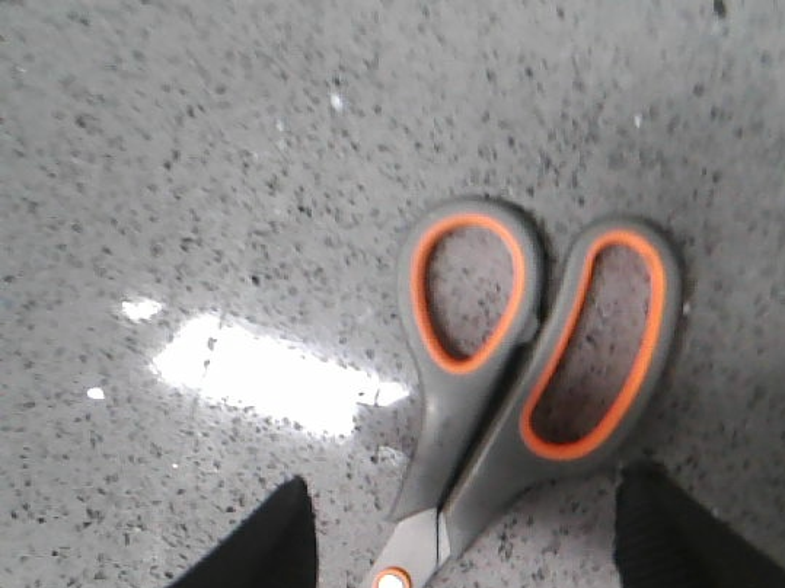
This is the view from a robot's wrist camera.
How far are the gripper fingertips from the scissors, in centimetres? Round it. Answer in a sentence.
Distance is 8 cm.
